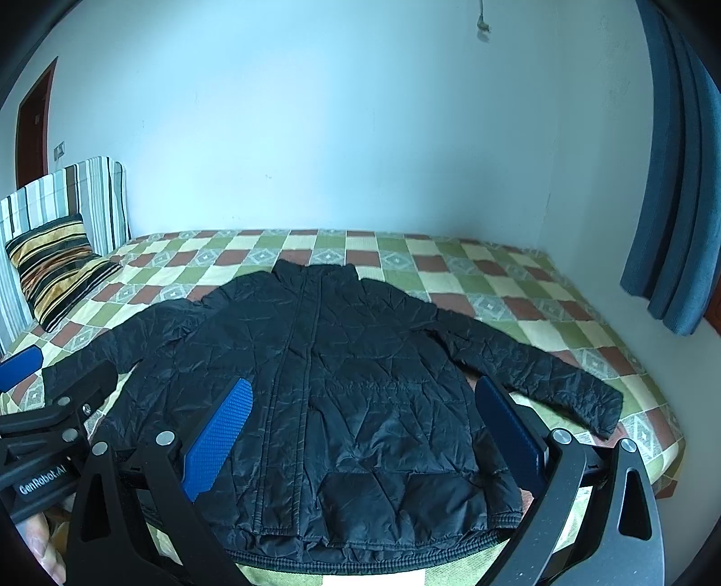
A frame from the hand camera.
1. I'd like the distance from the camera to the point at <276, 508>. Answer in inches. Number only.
8.5
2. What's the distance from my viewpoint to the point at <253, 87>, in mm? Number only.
688
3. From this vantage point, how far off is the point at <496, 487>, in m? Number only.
0.229
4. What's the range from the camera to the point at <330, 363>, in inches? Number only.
16.5
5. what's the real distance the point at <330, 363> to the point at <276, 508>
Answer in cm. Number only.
24.0
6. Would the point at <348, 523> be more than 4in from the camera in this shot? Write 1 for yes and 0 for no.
1
